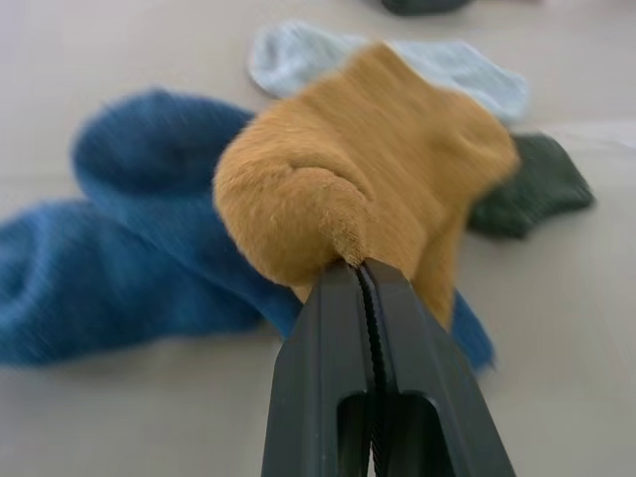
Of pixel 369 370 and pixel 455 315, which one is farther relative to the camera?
pixel 455 315

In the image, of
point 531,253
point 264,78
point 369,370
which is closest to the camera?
point 369,370

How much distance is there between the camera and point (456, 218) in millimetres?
167

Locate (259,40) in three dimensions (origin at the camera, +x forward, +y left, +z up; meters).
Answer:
(0.285, 0.041, 0.146)

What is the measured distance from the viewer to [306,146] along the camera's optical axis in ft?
0.357

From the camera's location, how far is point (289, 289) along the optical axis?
14.0cm

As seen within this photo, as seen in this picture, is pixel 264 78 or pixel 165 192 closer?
pixel 165 192

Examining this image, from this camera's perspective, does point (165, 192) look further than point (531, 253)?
No

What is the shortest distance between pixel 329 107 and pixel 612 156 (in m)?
0.220

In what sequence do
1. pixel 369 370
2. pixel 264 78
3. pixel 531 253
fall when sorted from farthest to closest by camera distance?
pixel 264 78 > pixel 531 253 > pixel 369 370

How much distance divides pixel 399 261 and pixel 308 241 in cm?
4.3

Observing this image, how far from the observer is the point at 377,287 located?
0.255 feet

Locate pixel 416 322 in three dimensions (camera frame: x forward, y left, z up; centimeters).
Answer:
(6.9, -1.8, -1.5)

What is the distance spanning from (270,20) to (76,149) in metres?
0.217

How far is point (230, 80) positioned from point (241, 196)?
0.186 meters

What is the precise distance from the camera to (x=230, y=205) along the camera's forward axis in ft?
0.315

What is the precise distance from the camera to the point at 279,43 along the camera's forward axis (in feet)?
0.933

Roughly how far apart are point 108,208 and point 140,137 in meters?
0.029

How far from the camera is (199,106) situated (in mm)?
149

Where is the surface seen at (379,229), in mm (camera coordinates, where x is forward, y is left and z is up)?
(119, -19, 3)

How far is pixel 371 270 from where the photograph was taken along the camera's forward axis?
8.5 centimetres

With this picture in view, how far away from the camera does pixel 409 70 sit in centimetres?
18.3

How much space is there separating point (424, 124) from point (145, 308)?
0.139 m
